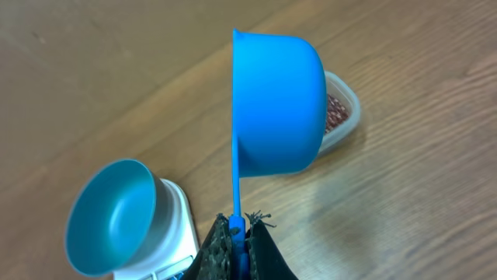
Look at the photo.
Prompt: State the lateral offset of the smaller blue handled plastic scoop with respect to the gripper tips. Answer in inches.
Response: right 0.5

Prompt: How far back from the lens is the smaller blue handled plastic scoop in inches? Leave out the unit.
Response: 3.9

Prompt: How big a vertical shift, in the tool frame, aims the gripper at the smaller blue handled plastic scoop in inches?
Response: up 1.5

